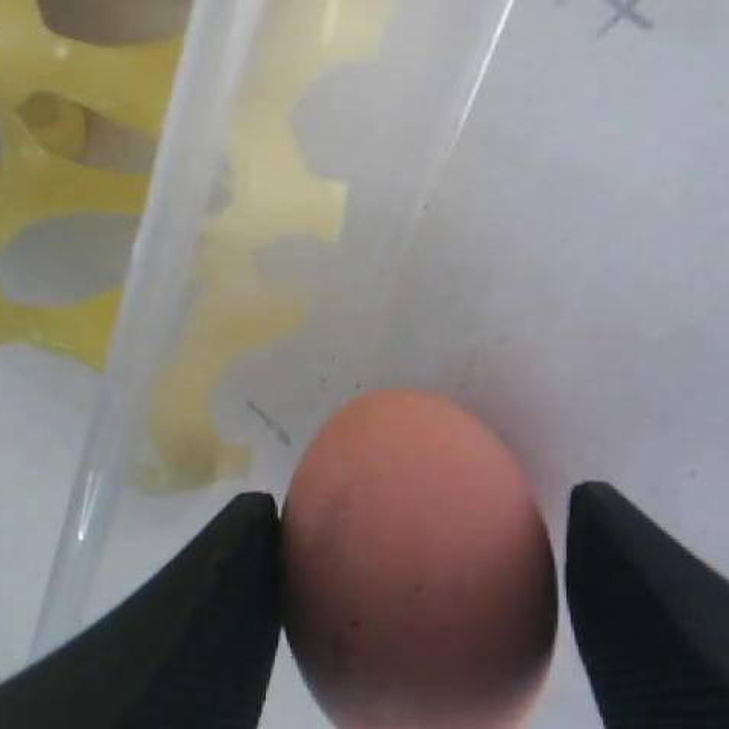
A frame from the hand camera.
Compute the distance between the fingertips and the egg at (418, 555). I need it in cm. Return JSON.

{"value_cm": 2.1}

